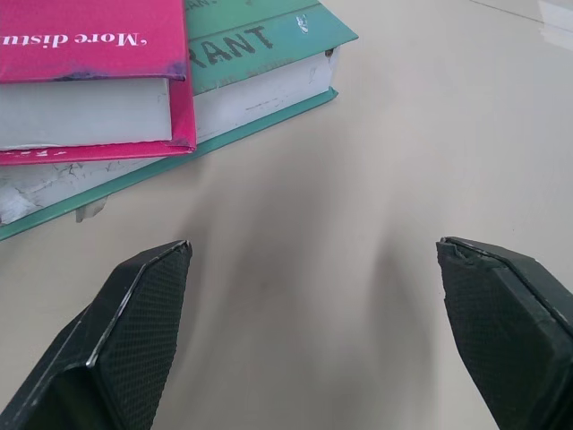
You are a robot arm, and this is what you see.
Question: Using depth, how far is the spot at pixel (462, 301) from the spot at pixel (395, 208)?
[A] 7 cm [B] 10 cm
Answer: [A] 7 cm

Question: Give me the depth of the spot at pixel (367, 199).
[A] 15 cm [B] 7 cm
Answer: [A] 15 cm

Question: Please report the distance between the lens and the spot at pixel (338, 232).
[A] 7 cm [B] 29 cm [C] 14 cm
Answer: [C] 14 cm

Question: What's the z-distance of the spot at pixel (264, 320) from the camera?
[A] 12 cm [B] 18 cm
Answer: [A] 12 cm

Question: Does the camera see the spot at pixel (41, 194) at a greater distance than the spot at pixel (462, 301)?
[A] No [B] Yes
Answer: [B] Yes

Question: How far is the spot at pixel (395, 208) from where the picture was taken?
[A] 15 cm [B] 7 cm
Answer: [A] 15 cm

Question: Depth to the spot at pixel (551, 410), please.
[A] 6 cm [B] 11 cm
Answer: [A] 6 cm

